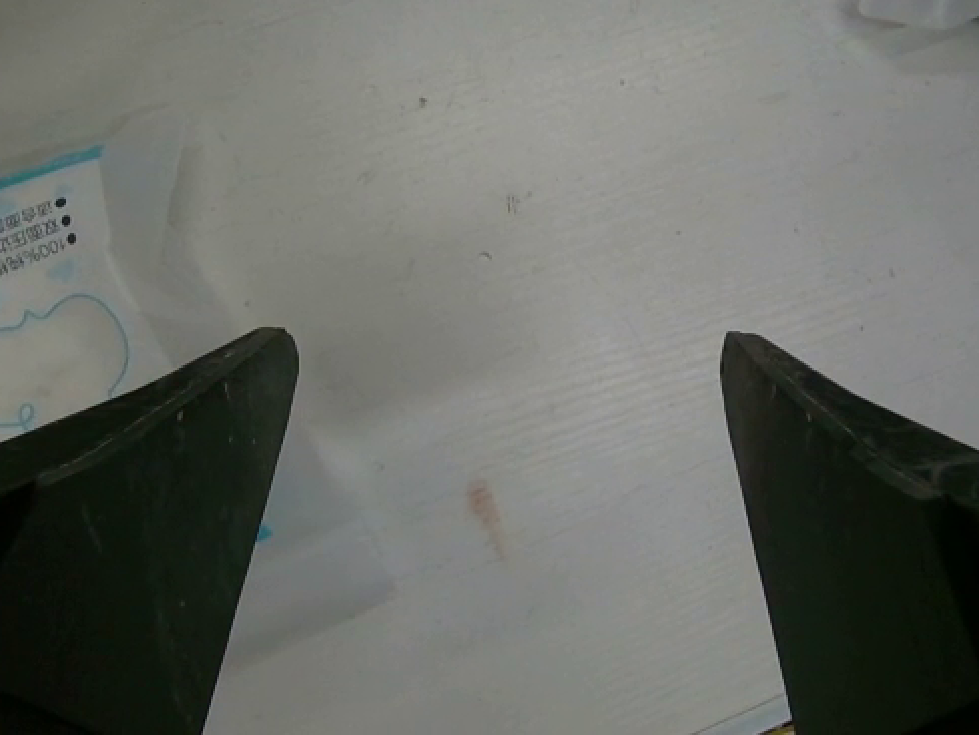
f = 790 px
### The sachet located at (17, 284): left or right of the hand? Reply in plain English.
Pretty sure it's left.

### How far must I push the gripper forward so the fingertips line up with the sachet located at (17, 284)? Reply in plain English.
Roughly 0.044 m ahead of the tips.

